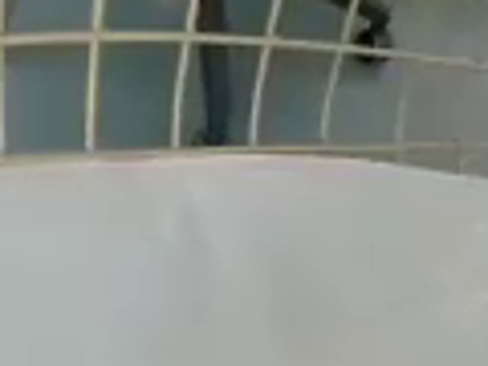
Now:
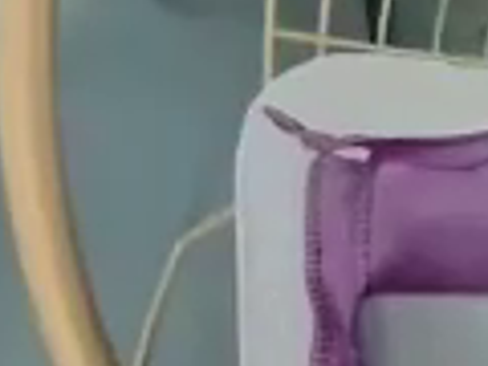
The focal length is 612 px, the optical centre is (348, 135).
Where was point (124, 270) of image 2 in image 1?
out of view
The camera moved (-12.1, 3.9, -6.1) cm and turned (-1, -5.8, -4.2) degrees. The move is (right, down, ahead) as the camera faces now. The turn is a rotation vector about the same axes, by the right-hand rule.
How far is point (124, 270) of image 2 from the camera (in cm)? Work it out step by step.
Same point in image 1: out of view, so can't triangulate
Depth by eye ~ 60.7 cm
